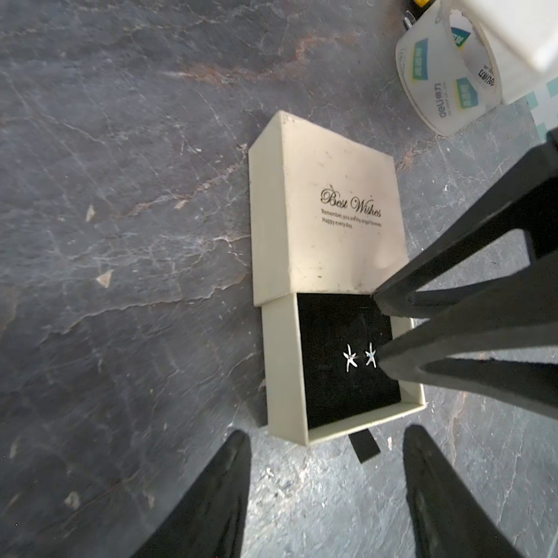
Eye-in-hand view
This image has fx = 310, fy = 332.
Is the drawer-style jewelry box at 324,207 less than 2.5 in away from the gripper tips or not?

no

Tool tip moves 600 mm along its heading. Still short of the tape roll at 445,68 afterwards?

no

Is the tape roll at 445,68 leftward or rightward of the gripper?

right

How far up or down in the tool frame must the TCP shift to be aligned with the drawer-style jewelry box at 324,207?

1.9 in up

